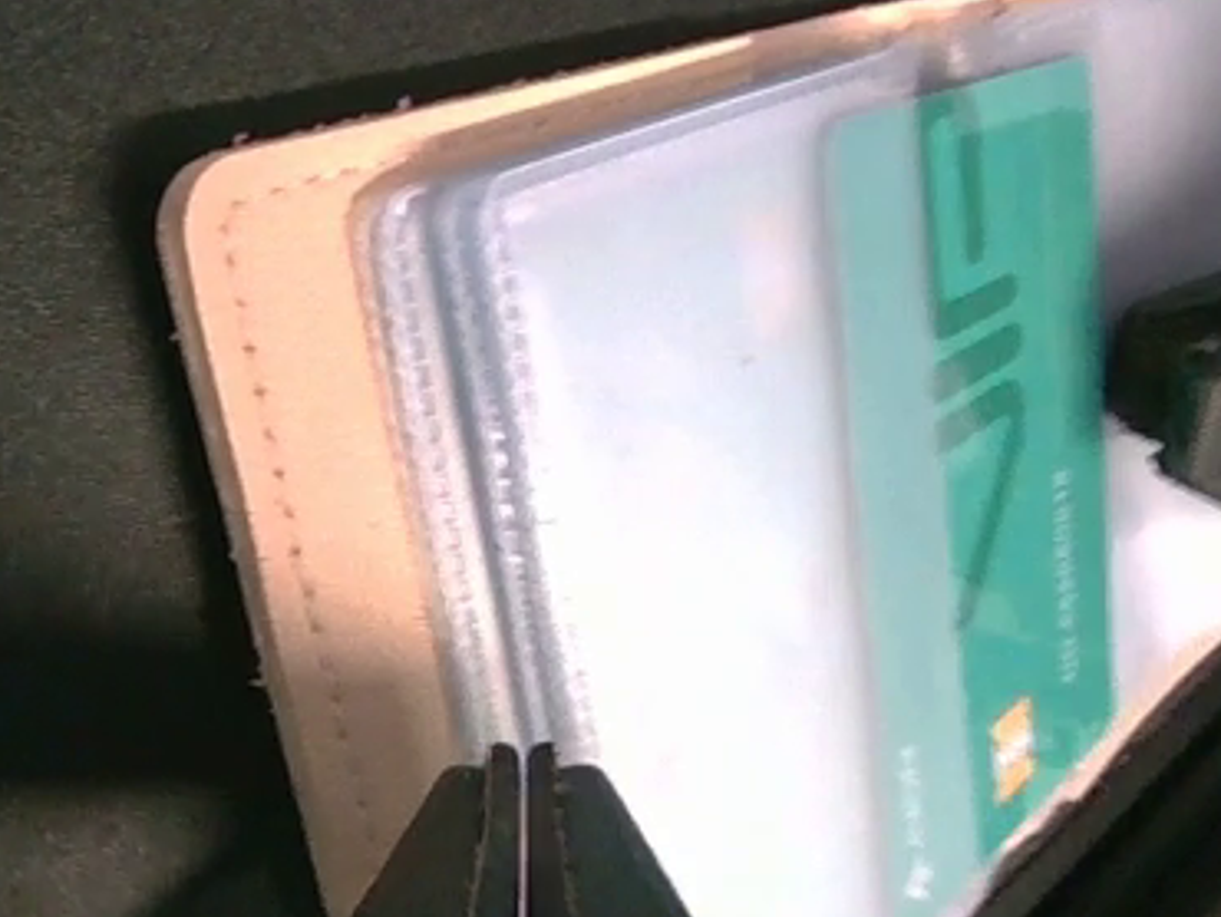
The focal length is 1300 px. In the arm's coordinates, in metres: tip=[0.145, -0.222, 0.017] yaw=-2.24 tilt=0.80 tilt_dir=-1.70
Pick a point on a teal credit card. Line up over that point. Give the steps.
Teal credit card: at (961, 206)
Going straight down, the gripper lands at: (428, 787)
Gap right in the picture ~ 0.056 m
Gap up in the picture ~ 0.048 m
Picture right, in the arm's axes = (cos(yaw), sin(yaw)) = (cos(-2.24), sin(-2.24)) = (-0.620, -0.784)
Picture up, in the arm's axes = (-sin(yaw), cos(yaw)) = (0.784, -0.620)
Move = gap right * picture right + gap up * picture up = 0.056 * (-0.620, -0.784) + 0.048 * (0.784, -0.620) = (0.003, -0.074) m
Goal = tip + move = (0.145, -0.222) + (0.003, -0.074) = (0.148, -0.296) m
Distance to move = sqrt(0.003**2 + (-0.074)**2) = 0.074 m
Lined up before moving (within 0.02 m)? 0.074 >= 0.02, so no
